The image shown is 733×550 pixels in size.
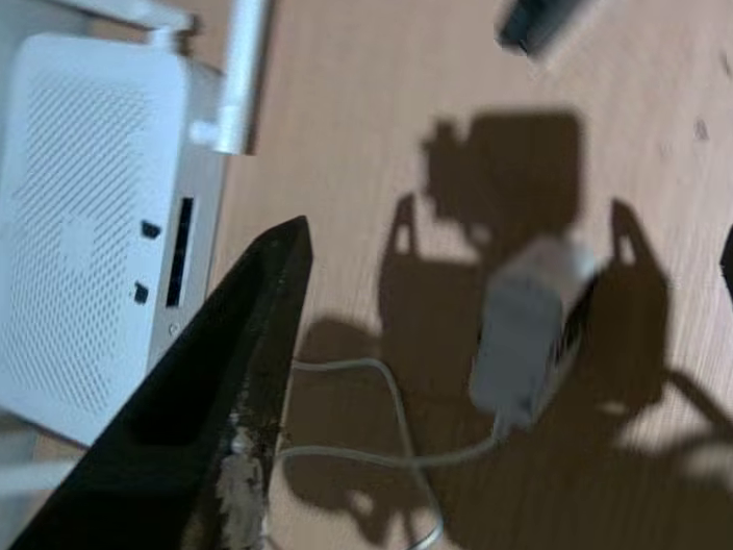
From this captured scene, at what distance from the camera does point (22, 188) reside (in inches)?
15.36

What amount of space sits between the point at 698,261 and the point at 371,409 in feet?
0.61

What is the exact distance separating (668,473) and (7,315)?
35.2 cm

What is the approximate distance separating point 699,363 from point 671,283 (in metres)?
0.04

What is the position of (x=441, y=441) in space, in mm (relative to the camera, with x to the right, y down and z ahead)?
(40, 85, 345)

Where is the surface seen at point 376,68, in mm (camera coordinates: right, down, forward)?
(6, -103, 339)

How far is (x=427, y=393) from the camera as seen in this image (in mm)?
348

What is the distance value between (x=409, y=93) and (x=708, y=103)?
5.45 inches

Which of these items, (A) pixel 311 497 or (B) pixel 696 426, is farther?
(A) pixel 311 497

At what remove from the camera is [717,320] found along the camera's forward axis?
268 millimetres

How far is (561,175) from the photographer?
30.3 centimetres

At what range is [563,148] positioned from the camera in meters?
0.30

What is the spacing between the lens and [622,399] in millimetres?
293

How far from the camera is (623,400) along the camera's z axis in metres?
0.29

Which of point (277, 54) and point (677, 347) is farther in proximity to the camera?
point (277, 54)

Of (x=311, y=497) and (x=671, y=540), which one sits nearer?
(x=671, y=540)

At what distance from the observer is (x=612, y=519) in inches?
11.67
